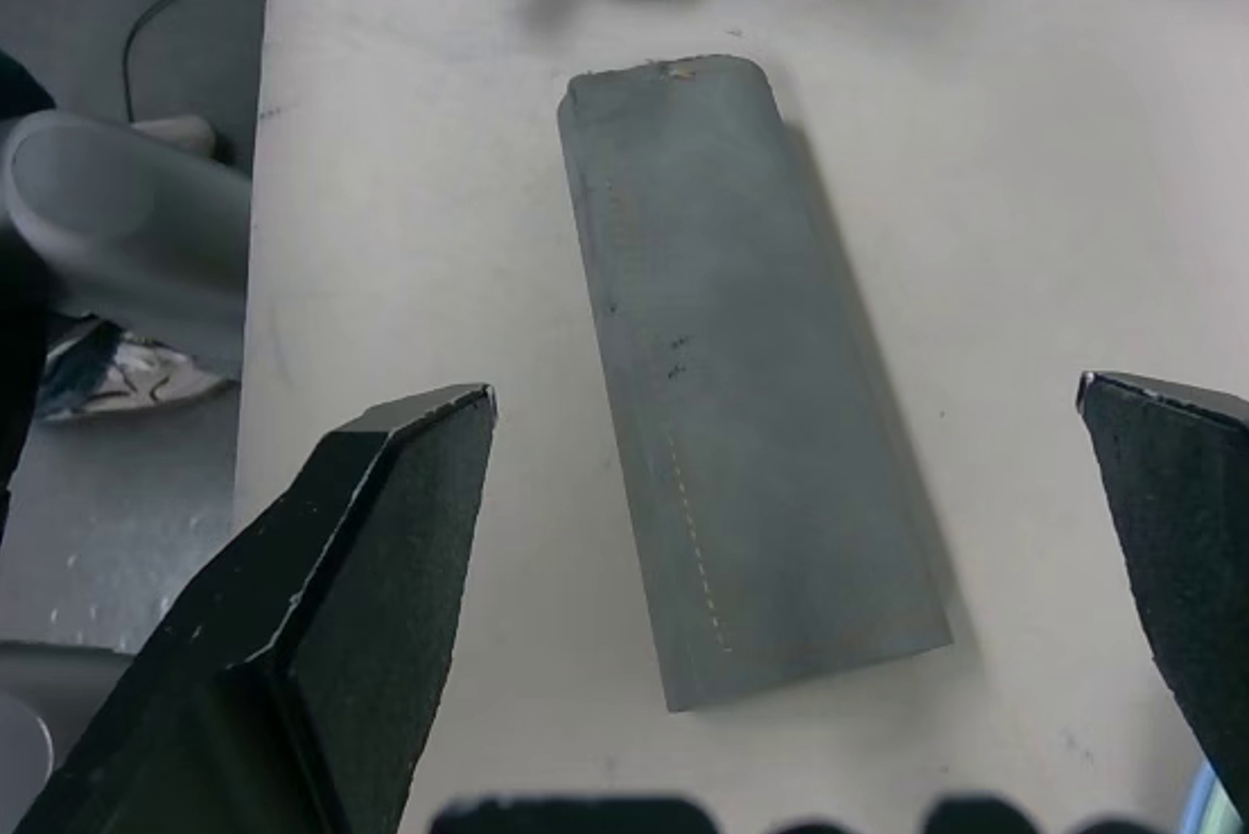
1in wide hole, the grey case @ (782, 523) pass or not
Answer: no
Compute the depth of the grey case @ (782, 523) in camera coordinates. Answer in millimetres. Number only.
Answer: 191
